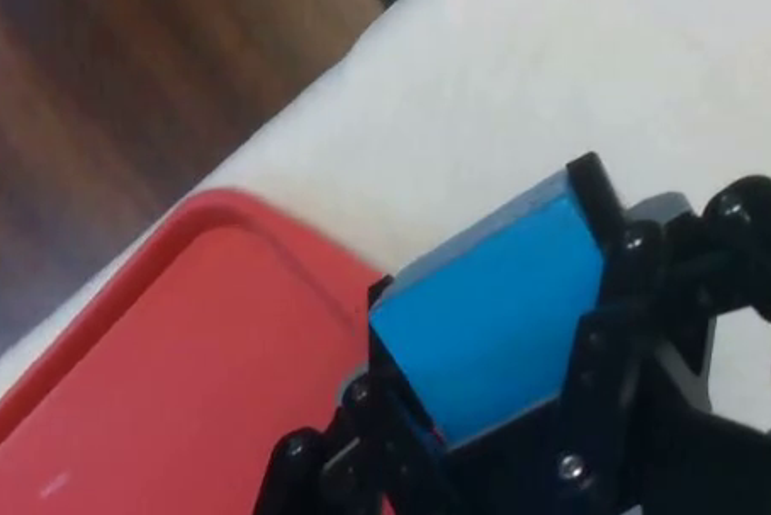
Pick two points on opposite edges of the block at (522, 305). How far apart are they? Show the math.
Real size ≈ 4.4 cm
Opposite edges: (406, 379), (603, 255)
Size in pixels = sqrt((603 - 406)^2 + (379 - 255)^2) = 233 px
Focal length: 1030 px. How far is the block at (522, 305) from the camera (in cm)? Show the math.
Depth = focal length * real size / size in pixels = 1030 * 4.4 / 233 = 19.5 cm
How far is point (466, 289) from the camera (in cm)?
19.8
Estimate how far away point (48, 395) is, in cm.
42.3
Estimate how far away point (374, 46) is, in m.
0.36
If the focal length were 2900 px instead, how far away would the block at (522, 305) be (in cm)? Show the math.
Depth = focal length * real size / size in pixels = 2900 * 4.4 / 233 = 54.8 cm
